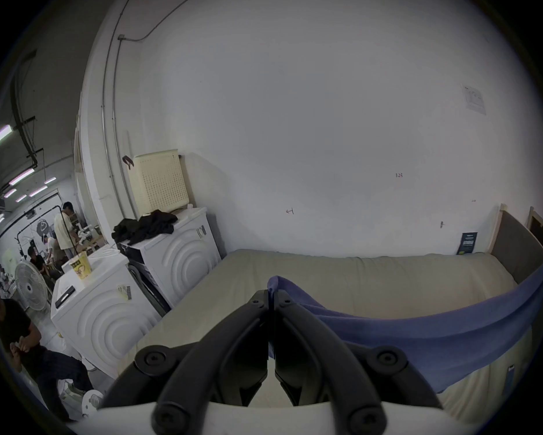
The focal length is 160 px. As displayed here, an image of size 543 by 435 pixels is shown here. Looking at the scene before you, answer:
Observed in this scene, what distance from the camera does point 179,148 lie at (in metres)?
1.187

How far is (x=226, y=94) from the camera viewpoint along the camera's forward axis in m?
0.861

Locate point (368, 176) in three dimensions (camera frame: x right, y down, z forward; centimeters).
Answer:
(51.0, -21.7, 76.0)

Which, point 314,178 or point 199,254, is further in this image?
point 199,254

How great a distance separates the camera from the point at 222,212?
4.128 feet

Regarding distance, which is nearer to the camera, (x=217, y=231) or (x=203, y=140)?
(x=203, y=140)

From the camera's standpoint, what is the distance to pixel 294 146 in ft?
2.817

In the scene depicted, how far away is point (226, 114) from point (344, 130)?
28.92 inches

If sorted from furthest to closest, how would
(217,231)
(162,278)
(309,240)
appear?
(217,231)
(309,240)
(162,278)

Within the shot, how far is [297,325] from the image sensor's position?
0.066 m

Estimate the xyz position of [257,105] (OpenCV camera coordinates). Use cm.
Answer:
(-7.8, -66.4, 82.9)

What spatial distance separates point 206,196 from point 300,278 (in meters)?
0.951

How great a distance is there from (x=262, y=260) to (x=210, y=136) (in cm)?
93.3

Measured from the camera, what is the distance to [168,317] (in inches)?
24.78

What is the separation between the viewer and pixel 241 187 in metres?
1.100

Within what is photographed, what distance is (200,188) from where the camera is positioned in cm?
125.5

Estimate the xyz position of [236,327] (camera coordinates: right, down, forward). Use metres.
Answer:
(-0.016, 0.050, 0.063)

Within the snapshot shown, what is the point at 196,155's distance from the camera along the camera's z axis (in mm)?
1145

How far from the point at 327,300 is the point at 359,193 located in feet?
1.882

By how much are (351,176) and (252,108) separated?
689mm

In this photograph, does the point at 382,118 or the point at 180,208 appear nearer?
the point at 382,118

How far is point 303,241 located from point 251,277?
41.2 centimetres

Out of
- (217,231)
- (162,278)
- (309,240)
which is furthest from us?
(217,231)
